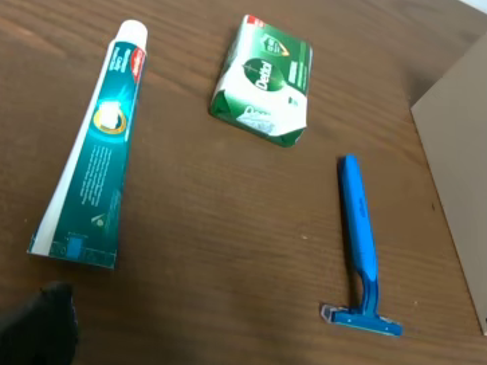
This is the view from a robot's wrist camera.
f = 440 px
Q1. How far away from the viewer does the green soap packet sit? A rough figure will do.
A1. About 26 cm.

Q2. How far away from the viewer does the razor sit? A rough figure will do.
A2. About 22 cm.

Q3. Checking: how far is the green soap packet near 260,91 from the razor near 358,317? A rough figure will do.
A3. About 13 cm.

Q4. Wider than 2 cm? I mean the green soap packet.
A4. Yes.

